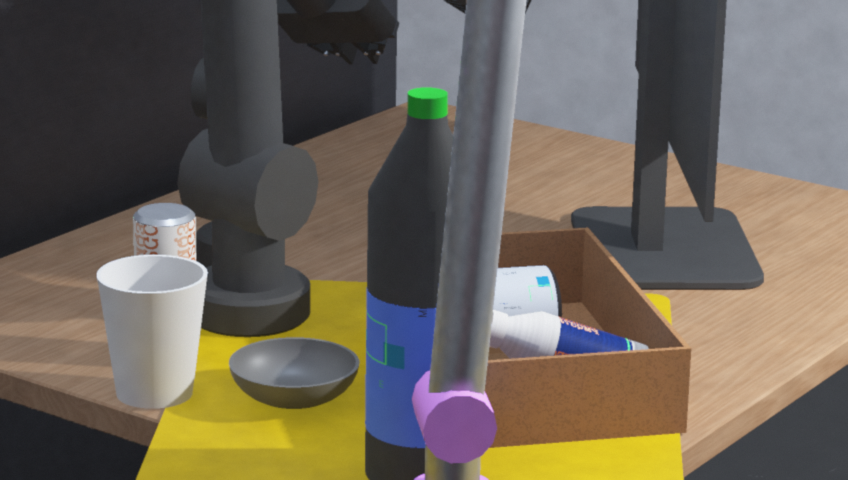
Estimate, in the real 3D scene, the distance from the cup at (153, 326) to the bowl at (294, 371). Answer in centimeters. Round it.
About 15 cm
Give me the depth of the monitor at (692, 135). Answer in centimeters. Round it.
About 225 cm
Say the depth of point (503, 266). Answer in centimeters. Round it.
About 228 cm
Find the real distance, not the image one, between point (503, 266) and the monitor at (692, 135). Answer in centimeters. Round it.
About 21 cm
